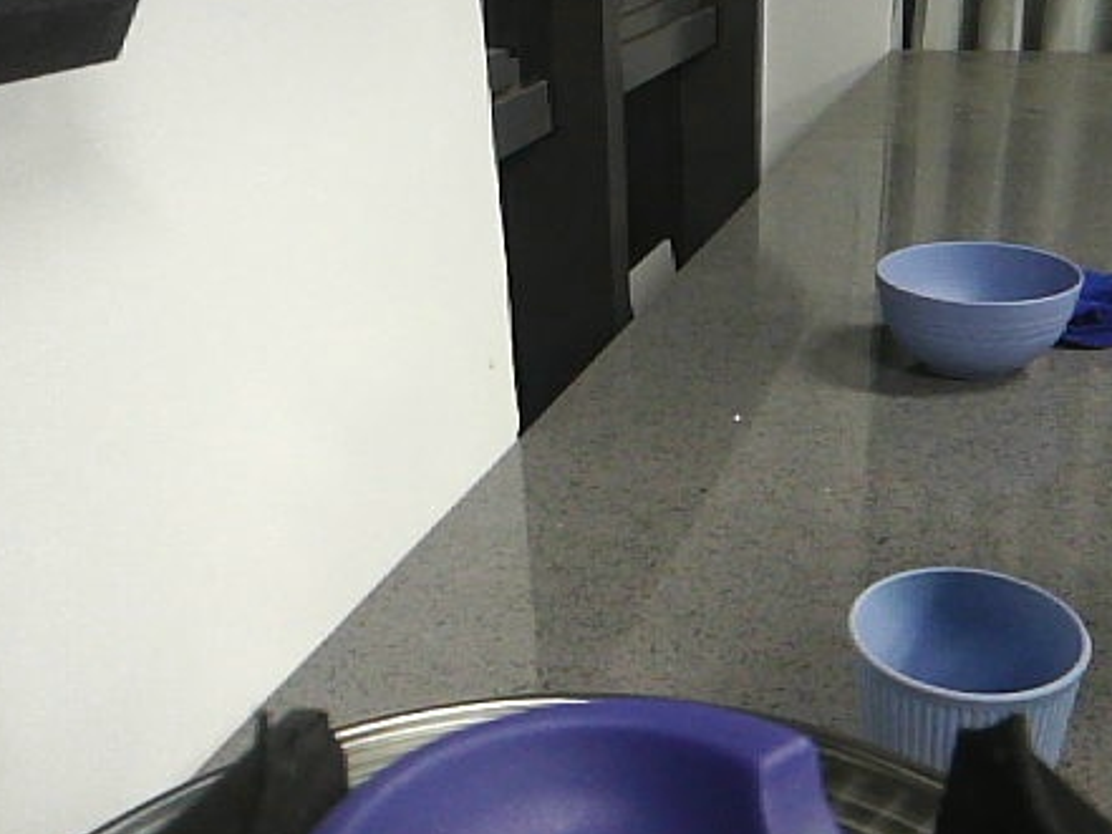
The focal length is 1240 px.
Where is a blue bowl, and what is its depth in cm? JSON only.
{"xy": [972, 306], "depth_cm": 83.5}
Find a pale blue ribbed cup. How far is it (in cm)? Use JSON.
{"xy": [961, 646], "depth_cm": 47.1}
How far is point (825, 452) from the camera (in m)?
0.799
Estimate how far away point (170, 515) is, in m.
0.488
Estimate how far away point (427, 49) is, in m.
0.638
